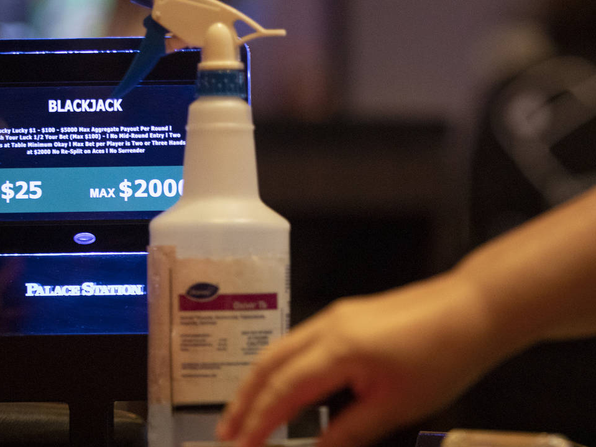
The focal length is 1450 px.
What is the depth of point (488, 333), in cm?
75.2
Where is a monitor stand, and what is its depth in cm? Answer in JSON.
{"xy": [60, 382], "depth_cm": 95.7}
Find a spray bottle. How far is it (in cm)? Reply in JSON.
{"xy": [207, 234], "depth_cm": 83.4}
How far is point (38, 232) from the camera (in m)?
1.013
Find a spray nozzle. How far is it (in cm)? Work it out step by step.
Pixel: (189, 32)
Edge pixels: (143, 23), (282, 35)
Size in the image = sqrt((282 - 143)^2 + (35 - 23)^2) = 140 px
Actual size ≈ 8.6 cm
Distance = focal length * actual size / size in the image = 1450 * 8.6 / 140 = 89.1 cm
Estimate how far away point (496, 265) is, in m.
0.758
